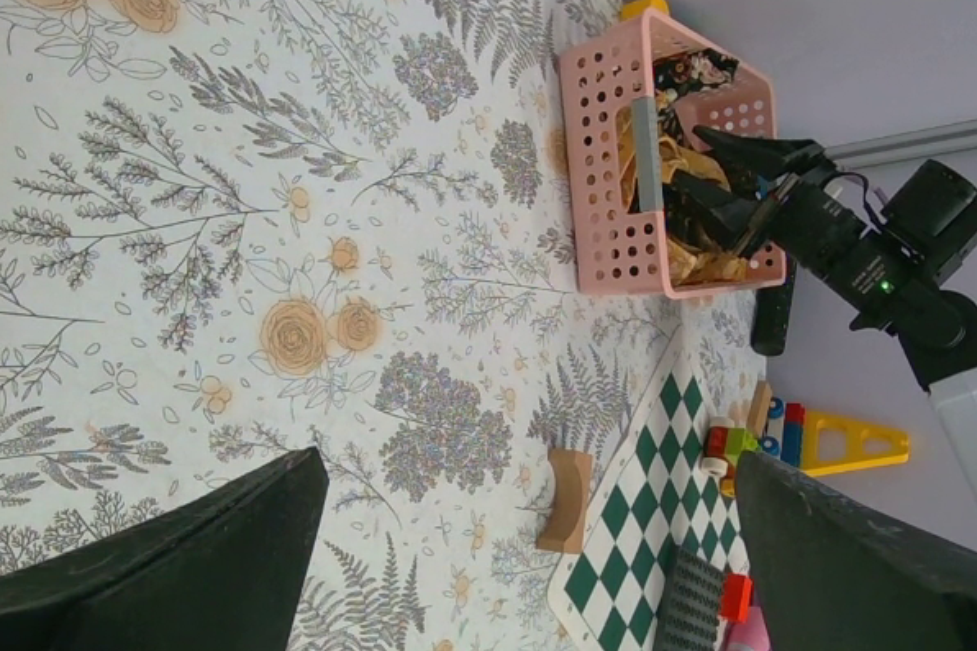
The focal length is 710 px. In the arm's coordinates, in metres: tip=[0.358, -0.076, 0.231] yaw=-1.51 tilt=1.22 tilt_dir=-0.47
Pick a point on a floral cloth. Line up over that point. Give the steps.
Floral cloth: at (210, 187)
Going straight down, the gripper lands at: (84, 446)
Gap right in the picture ≈ 0.046 m
Gap up in the picture ≈ 0.117 m
Picture right, in the arm's axes = (cos(yaw), sin(yaw)) = (cos(-1.51), sin(-1.51)) = (0.061, -0.998)
Picture up, in the arm's axes = (-sin(yaw), cos(yaw)) = (0.998, 0.061)
Move = gap right × picture right + gap up × picture up = 0.046 × (0.061, -0.998) + 0.117 × (0.998, 0.061) = (0.120, -0.039) m
Target = tip + move = (0.358, -0.076) + (0.120, -0.039) = (0.478, -0.115) m
Distance to move = √(0.120² + (-0.039)²) = 0.126 m
Lined up before moving (within 0.02 m)? 0.126 ≥ 0.02, so no
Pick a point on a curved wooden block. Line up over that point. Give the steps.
Curved wooden block: at (572, 463)
Going straight down, the gripper lands at: (84, 446)
Gap right in the picture ≈ 0.329 m
Gap up in the picture ≈ -0.019 m
Picture right, in the arm's axes = (cos(yaw), sin(yaw)) = (cos(-1.51), sin(-1.51)) = (0.061, -0.998)
Picture up, in the arm's axes = (-sin(yaw), cos(yaw)) = (0.998, 0.061)
Move = gap right × picture right + gap up × picture up = 0.329 × (0.061, -0.998) + (-0.019) × (0.998, 0.061) = (0.001, -0.330) m
Target = tip + move = (0.358, -0.076) + (0.001, -0.330) = (0.359, -0.406) m
Distance to move = √(0.001² + (-0.330)²) = 0.330 m
Lined up before moving (within 0.02 m)? 0.330 ≥ 0.02, so no
